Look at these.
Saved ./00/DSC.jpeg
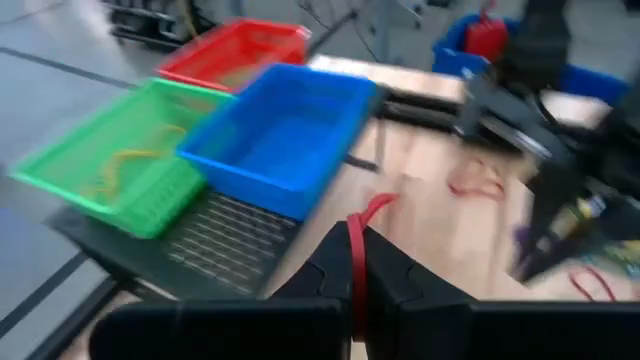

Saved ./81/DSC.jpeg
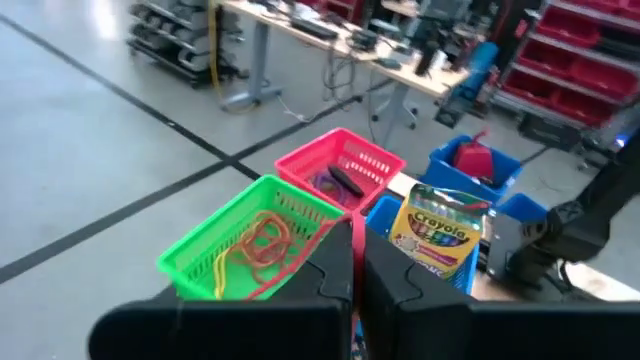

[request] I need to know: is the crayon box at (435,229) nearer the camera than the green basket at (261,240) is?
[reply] yes
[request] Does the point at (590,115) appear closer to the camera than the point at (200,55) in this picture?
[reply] no
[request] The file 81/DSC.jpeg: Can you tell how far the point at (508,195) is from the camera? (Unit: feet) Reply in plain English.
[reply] 8.3ft or so.
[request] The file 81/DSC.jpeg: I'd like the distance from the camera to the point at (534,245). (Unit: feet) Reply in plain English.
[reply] Somewhere near 1.7ft.
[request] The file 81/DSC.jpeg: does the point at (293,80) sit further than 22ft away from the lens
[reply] no
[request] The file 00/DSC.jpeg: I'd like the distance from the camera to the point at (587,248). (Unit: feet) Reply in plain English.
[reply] Close to 0.7ft.
